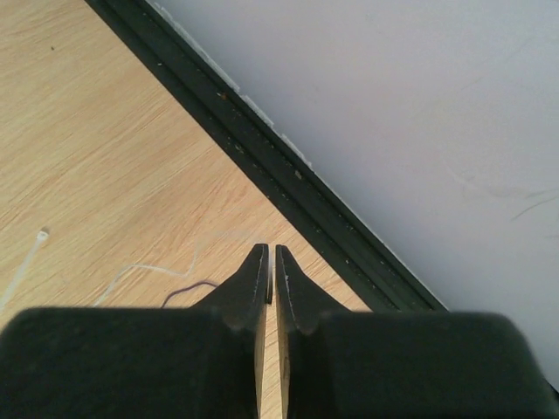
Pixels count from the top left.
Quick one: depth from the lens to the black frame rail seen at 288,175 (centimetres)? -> That's 39.8 centimetres.
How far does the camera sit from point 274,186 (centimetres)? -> Somewhere near 38.7 centimetres.
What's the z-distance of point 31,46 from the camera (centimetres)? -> The depth is 36.8 centimetres.
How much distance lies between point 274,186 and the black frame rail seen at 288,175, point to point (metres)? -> Roughly 0.024 metres in a straight line.
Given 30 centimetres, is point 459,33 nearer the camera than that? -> Yep.
